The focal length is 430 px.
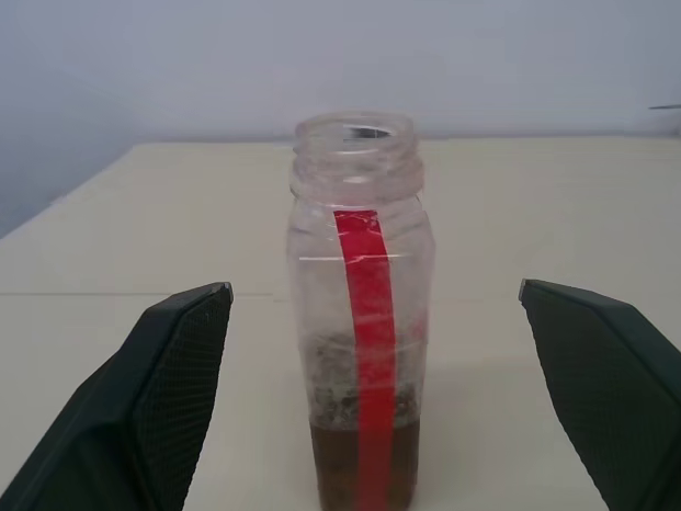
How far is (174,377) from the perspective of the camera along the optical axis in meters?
0.068

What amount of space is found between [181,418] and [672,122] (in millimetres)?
819

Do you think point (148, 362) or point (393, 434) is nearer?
point (148, 362)

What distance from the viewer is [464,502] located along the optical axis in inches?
7.26

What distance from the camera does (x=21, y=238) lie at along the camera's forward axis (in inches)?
17.38

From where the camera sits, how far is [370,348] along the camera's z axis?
5.45 inches

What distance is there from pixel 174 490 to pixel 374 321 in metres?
0.078

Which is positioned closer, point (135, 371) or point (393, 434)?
point (135, 371)

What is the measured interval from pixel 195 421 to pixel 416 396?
0.127 meters

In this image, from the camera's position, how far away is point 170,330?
0.071 meters

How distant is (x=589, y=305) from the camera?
0.077 m

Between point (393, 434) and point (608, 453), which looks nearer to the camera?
point (608, 453)

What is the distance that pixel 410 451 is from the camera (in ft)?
0.552

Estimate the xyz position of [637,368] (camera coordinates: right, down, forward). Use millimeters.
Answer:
(44, 17, 64)

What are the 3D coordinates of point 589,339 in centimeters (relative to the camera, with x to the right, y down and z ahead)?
(4.4, 1.5, 7.6)

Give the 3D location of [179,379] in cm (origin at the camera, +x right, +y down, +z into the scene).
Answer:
(-2.6, 2.0, 7.0)

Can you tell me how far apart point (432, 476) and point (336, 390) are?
0.276ft

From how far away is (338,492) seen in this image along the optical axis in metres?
0.171

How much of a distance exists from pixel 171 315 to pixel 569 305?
7.3cm

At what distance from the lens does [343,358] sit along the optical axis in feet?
0.461

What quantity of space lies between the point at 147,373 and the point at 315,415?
10.7 centimetres
